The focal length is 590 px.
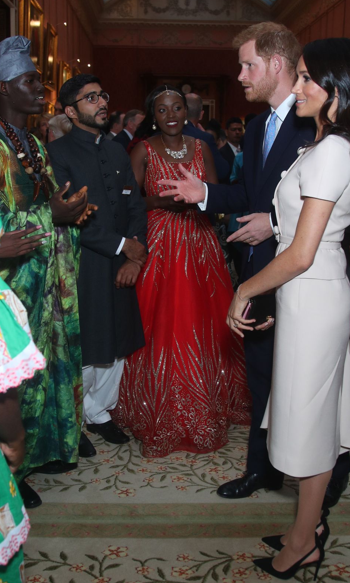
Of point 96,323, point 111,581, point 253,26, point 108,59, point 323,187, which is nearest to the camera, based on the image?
point 323,187

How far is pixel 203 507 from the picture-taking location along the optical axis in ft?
8.62

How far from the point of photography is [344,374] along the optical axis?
2060 mm

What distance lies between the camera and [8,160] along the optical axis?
2.45 metres

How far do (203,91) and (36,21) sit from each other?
10204 mm

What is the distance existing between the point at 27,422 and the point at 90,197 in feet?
4.01

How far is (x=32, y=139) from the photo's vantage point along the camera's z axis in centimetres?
267

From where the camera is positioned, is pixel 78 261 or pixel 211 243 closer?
pixel 78 261

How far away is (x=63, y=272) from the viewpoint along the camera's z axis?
279cm

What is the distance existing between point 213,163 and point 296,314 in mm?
1979

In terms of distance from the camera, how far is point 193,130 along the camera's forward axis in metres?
4.47

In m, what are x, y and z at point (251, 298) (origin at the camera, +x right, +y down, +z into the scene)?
(0.26, 0.02, 2.00)

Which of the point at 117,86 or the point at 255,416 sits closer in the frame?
the point at 255,416

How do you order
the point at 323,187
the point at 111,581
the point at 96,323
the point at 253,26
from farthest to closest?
the point at 96,323 → the point at 253,26 → the point at 111,581 → the point at 323,187

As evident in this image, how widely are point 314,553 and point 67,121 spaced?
3626 mm

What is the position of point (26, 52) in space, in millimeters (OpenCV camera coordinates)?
(-667, -1077, 2664)

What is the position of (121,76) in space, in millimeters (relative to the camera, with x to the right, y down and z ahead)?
(-1645, -6613, 18113)

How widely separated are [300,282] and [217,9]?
1831 centimetres

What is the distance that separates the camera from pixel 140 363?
3.38 meters

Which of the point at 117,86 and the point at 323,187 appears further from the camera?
the point at 117,86

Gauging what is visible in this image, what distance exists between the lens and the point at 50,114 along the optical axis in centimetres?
801

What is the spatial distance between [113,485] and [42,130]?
5.18m

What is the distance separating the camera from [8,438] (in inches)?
45.7
